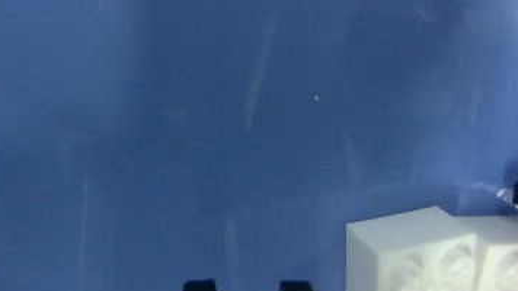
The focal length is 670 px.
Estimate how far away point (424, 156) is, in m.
0.205
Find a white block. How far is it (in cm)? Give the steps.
Position in the image: (411, 261)
Edges: (347, 278), (473, 278)
Span in the image = 473 - 347 = 126 px
Physical span ~ 3.6 cm
Distance = focal length * physical span / span in the image = 670 * 3.6 / 126 = 19.1 cm
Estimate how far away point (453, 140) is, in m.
0.207
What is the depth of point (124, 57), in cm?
17.1
